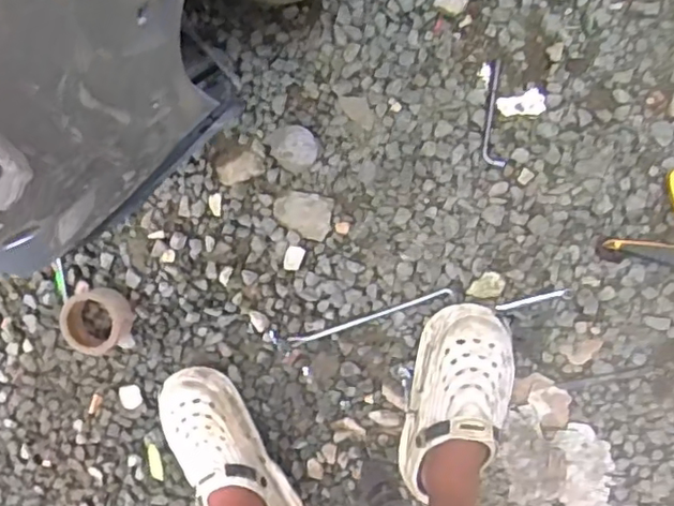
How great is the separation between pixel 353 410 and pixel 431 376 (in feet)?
0.511

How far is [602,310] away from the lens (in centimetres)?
93.6

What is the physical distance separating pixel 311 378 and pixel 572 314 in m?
0.387

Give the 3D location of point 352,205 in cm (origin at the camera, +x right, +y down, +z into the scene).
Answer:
(2.1, -6.8, 96.5)

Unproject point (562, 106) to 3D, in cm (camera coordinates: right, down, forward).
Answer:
(30.1, -19.5, 90.5)

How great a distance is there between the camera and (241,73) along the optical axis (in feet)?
3.154

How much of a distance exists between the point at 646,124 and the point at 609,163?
67mm

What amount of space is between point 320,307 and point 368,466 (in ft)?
0.838

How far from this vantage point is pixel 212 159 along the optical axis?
0.986 metres

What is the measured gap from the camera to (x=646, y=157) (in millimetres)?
896

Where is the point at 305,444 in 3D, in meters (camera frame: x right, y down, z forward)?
(-0.047, 0.291, 1.029)

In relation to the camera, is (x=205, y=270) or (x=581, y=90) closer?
(x=581, y=90)

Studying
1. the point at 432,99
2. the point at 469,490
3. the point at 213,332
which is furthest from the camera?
the point at 213,332

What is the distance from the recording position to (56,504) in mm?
1100

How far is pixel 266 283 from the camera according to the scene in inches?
39.26

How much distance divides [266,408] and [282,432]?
44 mm

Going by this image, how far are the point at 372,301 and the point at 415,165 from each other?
204mm

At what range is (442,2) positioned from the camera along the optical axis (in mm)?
905

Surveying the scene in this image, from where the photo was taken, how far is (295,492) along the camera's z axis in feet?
3.384

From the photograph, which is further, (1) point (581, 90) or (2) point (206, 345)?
(2) point (206, 345)

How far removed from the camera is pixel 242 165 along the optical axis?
3.213 feet

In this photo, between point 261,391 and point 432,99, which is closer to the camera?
point 432,99

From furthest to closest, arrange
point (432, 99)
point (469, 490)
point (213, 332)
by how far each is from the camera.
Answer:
point (213, 332), point (432, 99), point (469, 490)
